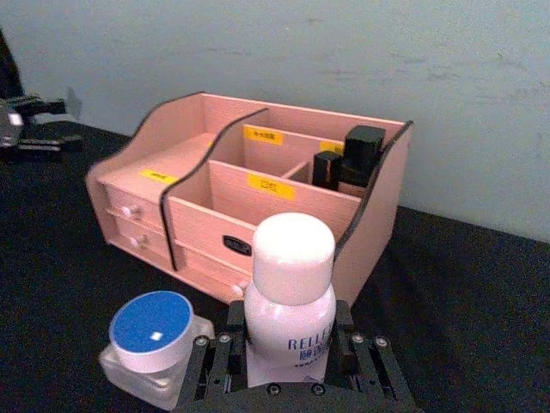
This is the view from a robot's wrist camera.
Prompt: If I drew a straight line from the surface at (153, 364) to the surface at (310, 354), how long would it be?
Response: roughly 0.120 m

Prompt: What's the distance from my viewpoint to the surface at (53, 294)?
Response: roughly 0.325 m

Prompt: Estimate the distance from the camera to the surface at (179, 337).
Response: roughly 0.215 m

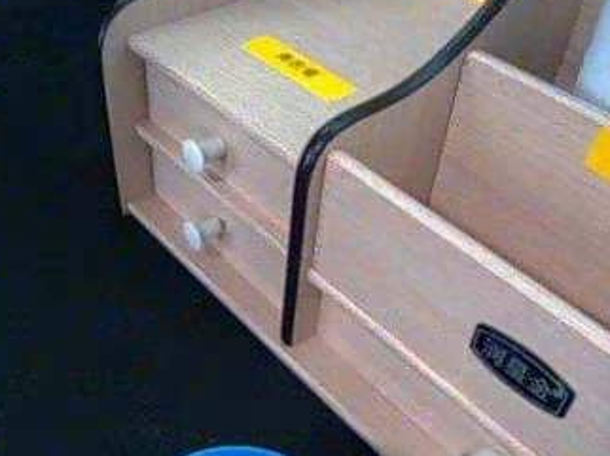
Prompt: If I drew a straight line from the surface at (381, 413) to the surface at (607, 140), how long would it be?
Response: roughly 0.109 m

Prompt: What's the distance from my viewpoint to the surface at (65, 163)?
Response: roughly 0.362 m

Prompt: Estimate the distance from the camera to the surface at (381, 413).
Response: roughly 0.255 m

